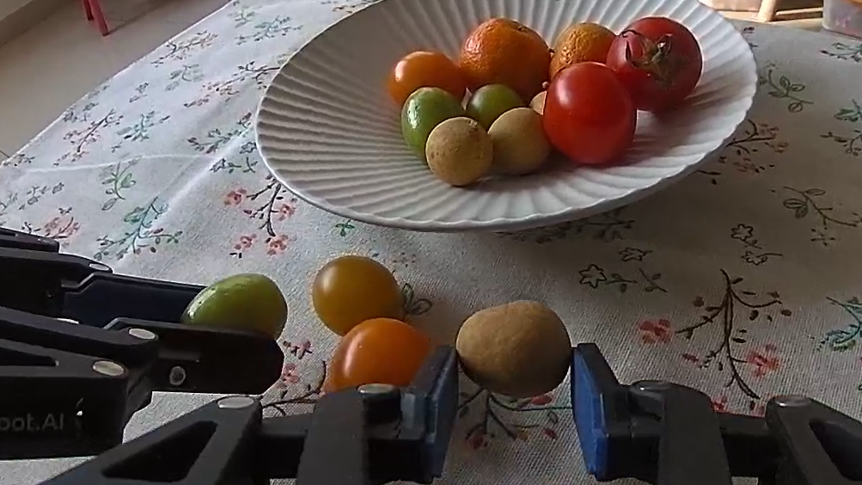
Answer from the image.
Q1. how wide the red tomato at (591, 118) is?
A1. around 3.4 cm

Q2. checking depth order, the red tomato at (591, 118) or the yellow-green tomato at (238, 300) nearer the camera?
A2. the yellow-green tomato

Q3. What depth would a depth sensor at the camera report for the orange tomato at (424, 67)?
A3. around 27.4 cm

